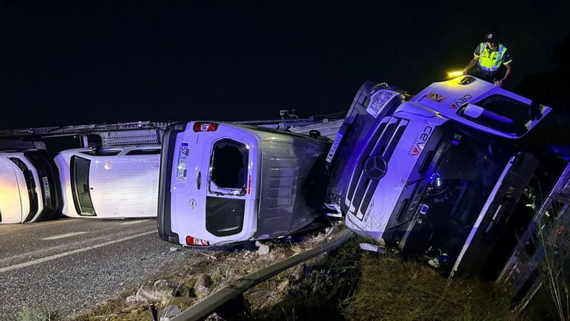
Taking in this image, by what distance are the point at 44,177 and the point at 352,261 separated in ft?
19.4

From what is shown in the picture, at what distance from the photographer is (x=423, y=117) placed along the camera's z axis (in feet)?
11.6

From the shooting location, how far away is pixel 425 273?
10.5 feet

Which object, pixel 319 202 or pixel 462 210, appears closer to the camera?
pixel 462 210

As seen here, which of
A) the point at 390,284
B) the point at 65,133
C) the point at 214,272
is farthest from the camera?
the point at 65,133

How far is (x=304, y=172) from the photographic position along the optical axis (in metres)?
4.59

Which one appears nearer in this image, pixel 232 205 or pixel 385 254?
pixel 385 254

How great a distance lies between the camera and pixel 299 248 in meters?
4.45

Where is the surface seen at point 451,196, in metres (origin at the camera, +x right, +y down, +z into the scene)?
(1.63, 0.36, 3.30)

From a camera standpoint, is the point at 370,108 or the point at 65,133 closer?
the point at 370,108

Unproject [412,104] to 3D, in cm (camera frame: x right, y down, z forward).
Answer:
(142, -62, 376)

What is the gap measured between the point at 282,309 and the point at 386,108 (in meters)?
2.77

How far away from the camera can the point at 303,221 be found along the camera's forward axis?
15.2 feet

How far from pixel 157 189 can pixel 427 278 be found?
15.7ft

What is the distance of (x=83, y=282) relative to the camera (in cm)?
380

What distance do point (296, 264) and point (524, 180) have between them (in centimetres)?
223

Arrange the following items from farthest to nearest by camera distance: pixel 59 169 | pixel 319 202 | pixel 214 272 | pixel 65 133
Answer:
1. pixel 65 133
2. pixel 59 169
3. pixel 319 202
4. pixel 214 272

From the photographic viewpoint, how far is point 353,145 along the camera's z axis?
14.7 ft

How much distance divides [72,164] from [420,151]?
242 inches

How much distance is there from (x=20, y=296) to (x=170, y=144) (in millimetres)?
2201

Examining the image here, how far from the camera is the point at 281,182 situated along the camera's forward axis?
13.6ft

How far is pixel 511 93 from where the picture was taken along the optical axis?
3693 mm

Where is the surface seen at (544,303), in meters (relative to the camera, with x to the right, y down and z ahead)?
(1.93, 1.07, 2.52)
